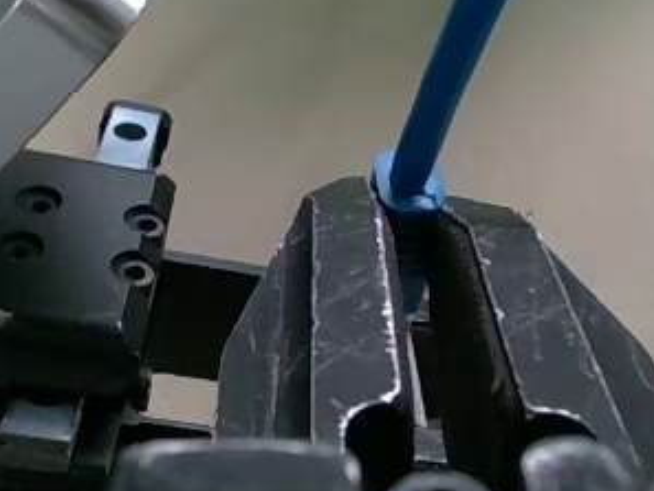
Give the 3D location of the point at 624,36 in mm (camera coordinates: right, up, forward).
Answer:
(63, 44, 181)

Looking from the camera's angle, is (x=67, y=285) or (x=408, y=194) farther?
(x=67, y=285)

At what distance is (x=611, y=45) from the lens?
18.1 centimetres

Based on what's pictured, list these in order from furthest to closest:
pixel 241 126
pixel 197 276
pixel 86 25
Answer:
1. pixel 241 126
2. pixel 197 276
3. pixel 86 25

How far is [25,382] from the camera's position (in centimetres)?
11.1

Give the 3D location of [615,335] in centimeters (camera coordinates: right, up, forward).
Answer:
(2.4, -0.8, 7.4)

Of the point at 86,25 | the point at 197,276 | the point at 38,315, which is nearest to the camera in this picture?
the point at 86,25

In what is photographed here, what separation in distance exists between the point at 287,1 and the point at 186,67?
33mm

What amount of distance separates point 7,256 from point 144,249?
1.8 centimetres

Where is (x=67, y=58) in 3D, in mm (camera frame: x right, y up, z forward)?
(-26, 19, 86)

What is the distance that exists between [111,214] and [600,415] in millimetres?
82

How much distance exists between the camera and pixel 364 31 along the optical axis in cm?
21.2

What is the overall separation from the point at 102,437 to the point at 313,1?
0.468 feet

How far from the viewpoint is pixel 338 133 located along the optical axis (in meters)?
0.202

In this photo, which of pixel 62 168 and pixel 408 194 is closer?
pixel 408 194

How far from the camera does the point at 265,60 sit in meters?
0.222

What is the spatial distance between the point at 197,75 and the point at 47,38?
0.482 ft

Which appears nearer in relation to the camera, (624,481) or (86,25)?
(624,481)

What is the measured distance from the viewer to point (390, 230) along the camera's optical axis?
3.44 inches

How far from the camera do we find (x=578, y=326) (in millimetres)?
74

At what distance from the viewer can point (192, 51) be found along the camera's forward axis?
0.235m

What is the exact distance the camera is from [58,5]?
83 millimetres

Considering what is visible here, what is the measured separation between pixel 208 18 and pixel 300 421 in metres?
0.192
